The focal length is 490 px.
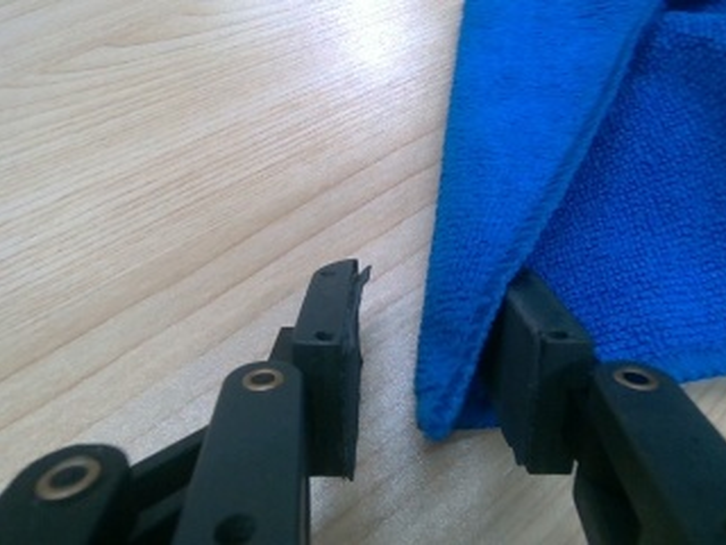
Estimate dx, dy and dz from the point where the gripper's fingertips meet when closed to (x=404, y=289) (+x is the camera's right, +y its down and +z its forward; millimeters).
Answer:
(-1, -3, 8)

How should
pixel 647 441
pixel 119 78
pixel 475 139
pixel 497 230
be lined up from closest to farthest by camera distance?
pixel 647 441 → pixel 497 230 → pixel 475 139 → pixel 119 78

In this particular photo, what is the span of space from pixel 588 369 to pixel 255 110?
12.5 centimetres

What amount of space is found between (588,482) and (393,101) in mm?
122

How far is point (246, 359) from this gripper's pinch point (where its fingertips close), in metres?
0.040

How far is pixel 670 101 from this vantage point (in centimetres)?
13.0

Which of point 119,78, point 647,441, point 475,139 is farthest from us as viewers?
point 119,78

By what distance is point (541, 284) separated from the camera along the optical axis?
8.7cm

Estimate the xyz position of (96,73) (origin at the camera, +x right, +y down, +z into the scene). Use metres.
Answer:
(-0.090, -0.067, 0.167)

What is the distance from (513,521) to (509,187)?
6.8 cm

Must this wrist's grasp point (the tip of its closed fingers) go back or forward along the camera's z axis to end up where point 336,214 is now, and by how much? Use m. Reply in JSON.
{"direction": "forward", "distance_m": 0.020}

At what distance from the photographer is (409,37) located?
0.557 feet

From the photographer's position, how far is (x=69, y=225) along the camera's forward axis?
135mm

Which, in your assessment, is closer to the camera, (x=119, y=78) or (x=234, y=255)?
(x=234, y=255)

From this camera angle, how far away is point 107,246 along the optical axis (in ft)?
0.431

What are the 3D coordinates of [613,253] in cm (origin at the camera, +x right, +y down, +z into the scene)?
(5.5, -0.4, 10.6)

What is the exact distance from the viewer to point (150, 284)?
125 millimetres

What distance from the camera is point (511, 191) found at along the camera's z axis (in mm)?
104

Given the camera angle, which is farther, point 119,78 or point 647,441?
point 119,78

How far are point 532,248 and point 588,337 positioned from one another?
2.9 cm

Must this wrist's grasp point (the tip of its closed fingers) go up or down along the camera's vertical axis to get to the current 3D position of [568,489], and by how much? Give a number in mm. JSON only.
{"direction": "down", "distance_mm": 36}

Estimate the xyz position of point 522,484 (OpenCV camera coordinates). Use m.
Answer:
(0.032, 0.043, 0.098)

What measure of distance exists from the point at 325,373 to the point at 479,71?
0.108 meters

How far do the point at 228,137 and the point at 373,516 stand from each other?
4.41 inches

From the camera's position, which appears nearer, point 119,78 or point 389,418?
point 389,418

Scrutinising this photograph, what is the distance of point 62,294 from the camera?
124mm

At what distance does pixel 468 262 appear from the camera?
9.5cm
